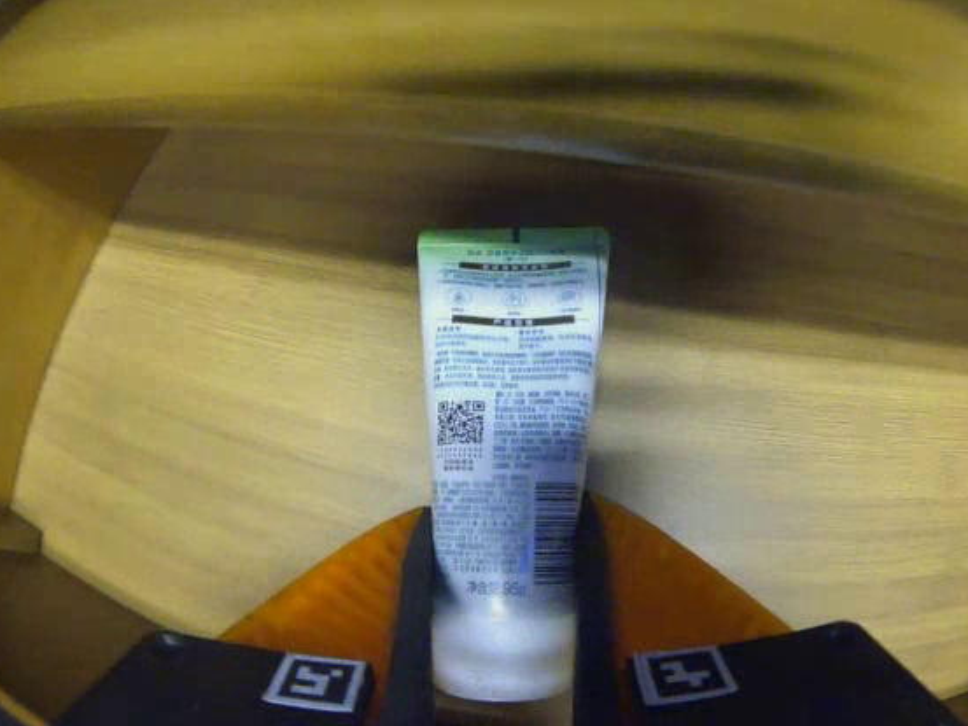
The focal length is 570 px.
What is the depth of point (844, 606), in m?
0.167
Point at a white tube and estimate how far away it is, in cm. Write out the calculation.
Pixel: (510, 422)
Opposite edges: (431, 465), (585, 465)
Apparent size = 585 - 431 = 154 px
Actual size: about 3.4 cm
Depth = focal length * actual size / apparent size = 570 * 3.4 / 154 = 12.6 cm
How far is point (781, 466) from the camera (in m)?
0.198
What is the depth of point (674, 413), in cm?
21.2
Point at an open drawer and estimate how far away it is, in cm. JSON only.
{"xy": [212, 422], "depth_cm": 22.2}
